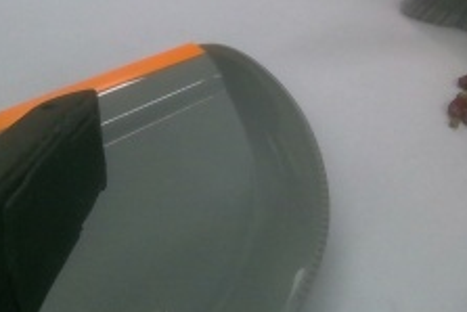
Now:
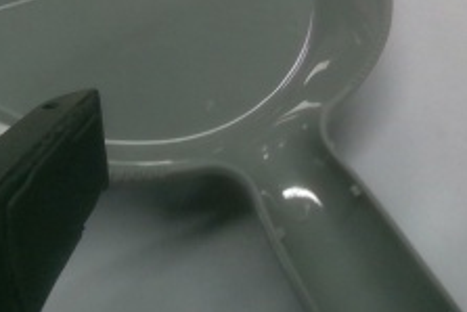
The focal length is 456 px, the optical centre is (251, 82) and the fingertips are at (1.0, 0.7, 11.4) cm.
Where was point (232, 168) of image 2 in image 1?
out of view
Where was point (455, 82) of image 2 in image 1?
[401, 244]
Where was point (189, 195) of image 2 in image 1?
out of view
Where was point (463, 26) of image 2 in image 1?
[399, 178]
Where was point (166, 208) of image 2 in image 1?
out of view
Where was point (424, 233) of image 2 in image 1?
out of view
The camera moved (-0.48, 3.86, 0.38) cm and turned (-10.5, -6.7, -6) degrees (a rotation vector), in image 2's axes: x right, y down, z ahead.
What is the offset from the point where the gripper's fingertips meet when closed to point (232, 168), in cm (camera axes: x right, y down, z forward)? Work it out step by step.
Match in image 1: out of view, so can't triangulate
Estimated depth ≈ 14.8 cm
Right of the camera = (x - centre x) * depth / focal length = (232 - 251) * 14.8 / 456 = -0.6 cm
Down from the camera = (y - centre y) * depth / focal length = (168 - 82) * 14.8 / 456 = 2.8 cm
From the fingertips = (right, down, depth) - fingertips = (-0.6, 2.8, 14.8) - (1.0, 0.7, 11.4) = (-1.6, 2.1, 3.4) cm
Would closing now pinch that exact spot? no
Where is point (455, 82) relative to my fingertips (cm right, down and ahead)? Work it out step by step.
Match in image 1: (401, 244)
Lens distortion: small
With the camera's turn undone = (401, 244) rotated by (10.5, 6.7, 6) degrees = (440, 177)
Disparity in y = 177 - 82 = 95 px
Pixels from centre = 177 - 82 = 95 px
Depth = (focal length * move down - pixels from centre * move ahead) / disparity = (456 * 3.86 - 95 * 0.38) / 95 = (1760.16 - 36.1) / 95 = 1724.06 / 95 = 18.1 cm
Right of the camera = (x - centre x) * depth / focal length = (455 - 251) * 18.1 / 456 = 8.1 cm
Down from the camera = (y - centre y) * depth / focal length = (82 - 82) * 18.1 / 456 = 0.0 cm
From the fingertips = (right, down, depth) - fingertips = (8.1, 0.0, 18.1) - (1.0, 0.7, 11.4) = (7.1, -0.7, 6.7) cm
Would closing now pinch that exact spot? no
